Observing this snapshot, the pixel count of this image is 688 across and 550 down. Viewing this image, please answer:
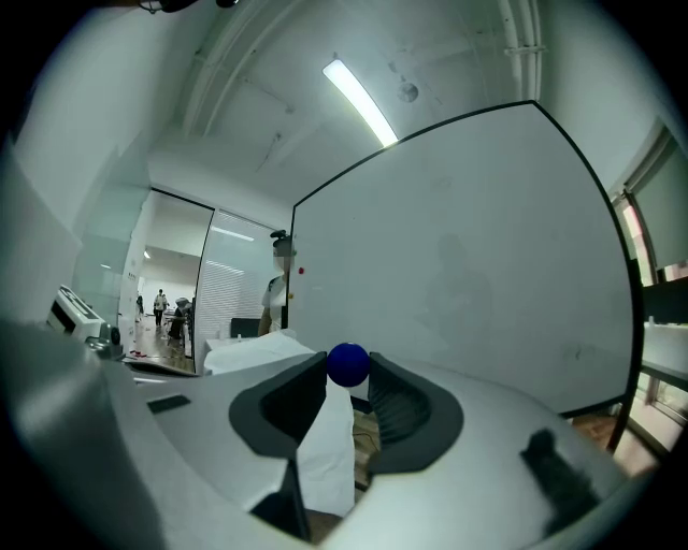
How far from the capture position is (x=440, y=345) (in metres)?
0.33

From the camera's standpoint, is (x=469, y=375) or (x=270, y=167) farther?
(x=270, y=167)

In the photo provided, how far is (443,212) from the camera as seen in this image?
1.230 feet

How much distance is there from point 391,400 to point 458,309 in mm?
337

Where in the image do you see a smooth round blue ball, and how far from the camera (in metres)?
(348,364), 0.103 metres

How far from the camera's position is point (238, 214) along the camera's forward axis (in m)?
1.99

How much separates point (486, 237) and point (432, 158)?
30.4 centimetres

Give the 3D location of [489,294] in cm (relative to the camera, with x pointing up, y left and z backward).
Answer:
(-4.4, -31.0, -28.2)

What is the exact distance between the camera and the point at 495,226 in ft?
0.95

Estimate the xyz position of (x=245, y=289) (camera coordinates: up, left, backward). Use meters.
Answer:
(-0.200, 1.324, -1.939)

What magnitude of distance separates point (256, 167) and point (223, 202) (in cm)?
97.0

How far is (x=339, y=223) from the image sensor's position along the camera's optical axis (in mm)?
621

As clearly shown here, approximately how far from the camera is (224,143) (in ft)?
6.14

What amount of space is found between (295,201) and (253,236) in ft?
3.87

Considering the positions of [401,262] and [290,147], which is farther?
[290,147]

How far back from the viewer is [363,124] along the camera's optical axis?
6.251ft

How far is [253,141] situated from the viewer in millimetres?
2033

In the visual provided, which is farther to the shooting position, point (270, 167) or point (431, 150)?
point (270, 167)
